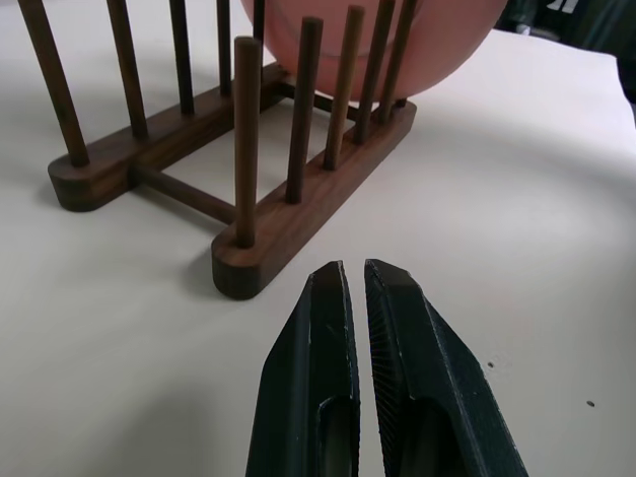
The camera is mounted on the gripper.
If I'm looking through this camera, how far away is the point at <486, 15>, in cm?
23.3 cm.

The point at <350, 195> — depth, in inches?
9.1 in.

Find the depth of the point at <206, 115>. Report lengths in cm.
25.2 cm.

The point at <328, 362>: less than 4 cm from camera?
No.

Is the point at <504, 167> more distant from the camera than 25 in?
No.

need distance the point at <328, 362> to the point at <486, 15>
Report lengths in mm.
247 mm.

